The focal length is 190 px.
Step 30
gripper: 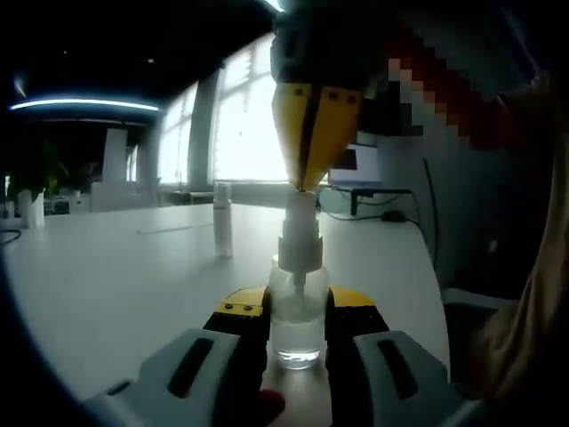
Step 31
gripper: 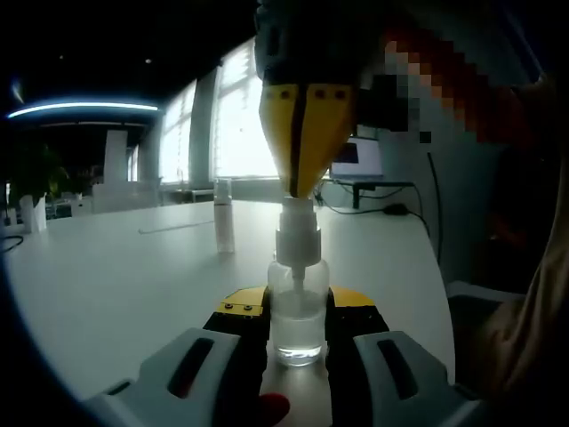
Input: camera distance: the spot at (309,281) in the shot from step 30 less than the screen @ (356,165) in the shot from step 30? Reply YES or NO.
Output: YES
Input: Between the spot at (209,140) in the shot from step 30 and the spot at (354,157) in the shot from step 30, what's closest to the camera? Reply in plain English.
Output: It looks like the spot at (354,157) in the shot from step 30 is nearer.
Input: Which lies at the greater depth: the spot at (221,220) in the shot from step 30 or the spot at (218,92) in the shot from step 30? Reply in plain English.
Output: The spot at (218,92) in the shot from step 30 lies farther out.
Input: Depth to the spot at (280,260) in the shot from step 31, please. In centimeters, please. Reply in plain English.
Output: 8.8cm or so.
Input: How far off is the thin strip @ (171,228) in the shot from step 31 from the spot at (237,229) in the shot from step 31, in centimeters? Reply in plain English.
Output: Looks like 20.0cm.
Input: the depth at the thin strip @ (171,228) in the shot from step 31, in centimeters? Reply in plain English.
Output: Somewhere near 44.0cm.
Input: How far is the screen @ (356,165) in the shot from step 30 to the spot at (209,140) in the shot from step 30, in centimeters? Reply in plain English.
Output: About 220.1cm apart.
